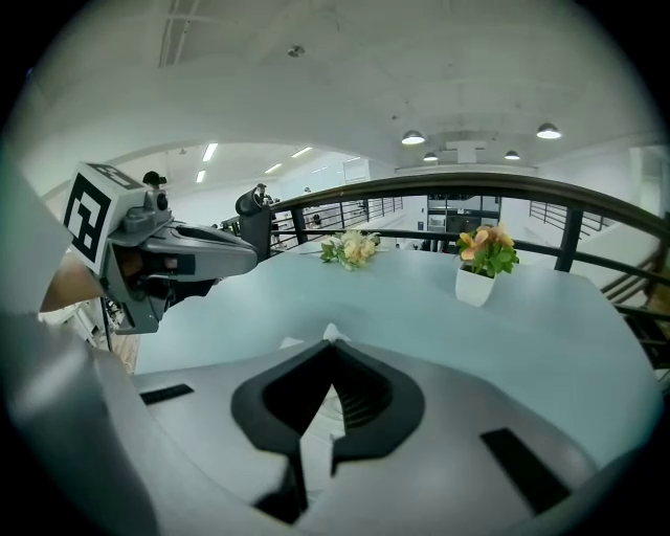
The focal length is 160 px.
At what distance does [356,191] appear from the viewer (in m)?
0.677

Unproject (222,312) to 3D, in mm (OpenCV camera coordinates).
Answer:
(-284, 117, 333)

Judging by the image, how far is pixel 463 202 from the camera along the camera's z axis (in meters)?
5.119

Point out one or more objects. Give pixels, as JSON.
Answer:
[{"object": "white wipe", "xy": [333, 334]}]

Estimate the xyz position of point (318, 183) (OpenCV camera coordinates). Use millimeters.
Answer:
(-671, -2965, 5359)

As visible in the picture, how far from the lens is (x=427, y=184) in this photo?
0.485 meters

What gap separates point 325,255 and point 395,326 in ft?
1.137

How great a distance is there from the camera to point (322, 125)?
2679 millimetres

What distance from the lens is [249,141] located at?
6.656 feet

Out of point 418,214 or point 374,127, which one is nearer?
point 374,127

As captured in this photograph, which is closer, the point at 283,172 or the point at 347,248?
the point at 347,248

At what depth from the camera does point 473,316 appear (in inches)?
8.44

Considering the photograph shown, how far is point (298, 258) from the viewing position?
0.619 meters

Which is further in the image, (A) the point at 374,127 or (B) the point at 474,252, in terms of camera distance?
(A) the point at 374,127

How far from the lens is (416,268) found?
0.403 metres

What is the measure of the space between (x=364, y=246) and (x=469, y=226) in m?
7.050

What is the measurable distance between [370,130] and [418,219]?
404.0cm

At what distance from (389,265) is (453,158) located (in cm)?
644.5
